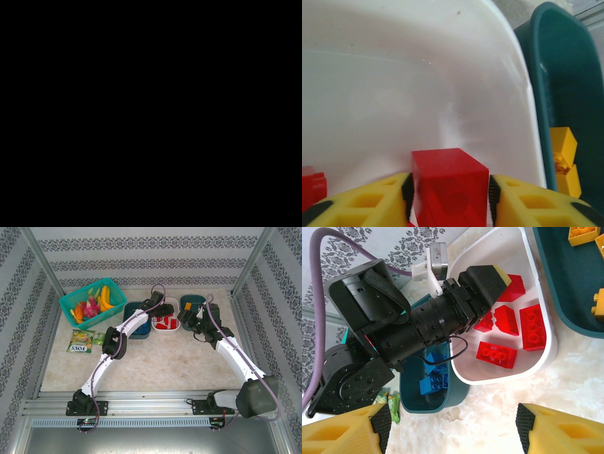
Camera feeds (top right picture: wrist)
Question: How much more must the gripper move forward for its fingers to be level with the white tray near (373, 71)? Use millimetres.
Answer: Around 46 millimetres.

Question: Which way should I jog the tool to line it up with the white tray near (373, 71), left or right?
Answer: Left.

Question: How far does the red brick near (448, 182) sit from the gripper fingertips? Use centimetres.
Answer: Around 1.1 centimetres.

